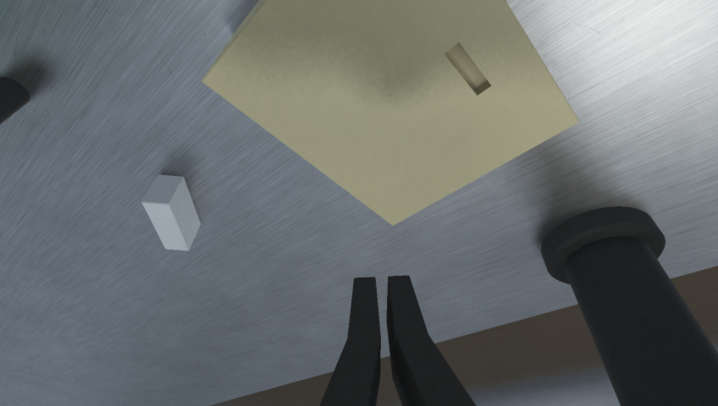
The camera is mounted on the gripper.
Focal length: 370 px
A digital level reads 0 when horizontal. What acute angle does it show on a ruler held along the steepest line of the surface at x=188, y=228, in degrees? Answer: Approx. 90 degrees
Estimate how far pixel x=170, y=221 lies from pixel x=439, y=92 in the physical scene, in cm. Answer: Approx. 21.9 cm
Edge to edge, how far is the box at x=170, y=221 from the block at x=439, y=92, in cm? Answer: Approx. 12.2 cm
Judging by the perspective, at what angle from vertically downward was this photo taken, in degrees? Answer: Approx. 46 degrees
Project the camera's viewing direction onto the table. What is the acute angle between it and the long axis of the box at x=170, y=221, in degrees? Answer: Approx. 3 degrees
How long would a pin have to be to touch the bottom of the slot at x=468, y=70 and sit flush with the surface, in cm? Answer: Approx. 0.6 cm
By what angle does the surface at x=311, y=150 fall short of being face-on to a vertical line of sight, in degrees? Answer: Approx. 0 degrees
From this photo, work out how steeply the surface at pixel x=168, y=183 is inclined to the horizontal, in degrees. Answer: Approx. 90 degrees
